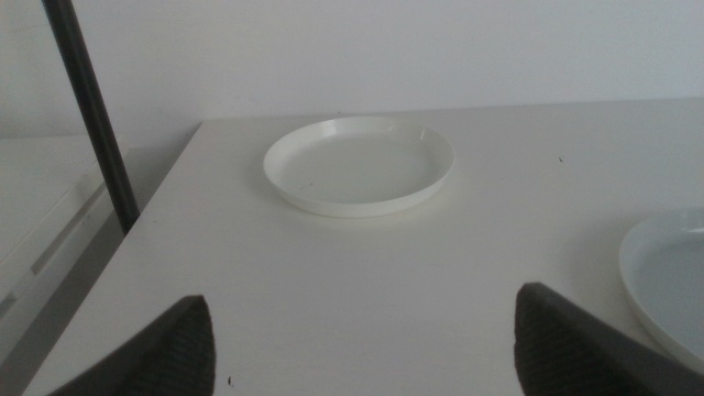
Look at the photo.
Input: Moving sideways at a steady speed, the dark upright pole near (95, 110) would exit the picture quickest by heading which way, left or right?
Output: Left
Input: To approach the dark upright pole near (95, 110) from its side facing toward the gripper, should you come in from the right or left, in the camera's view?
Output: Right
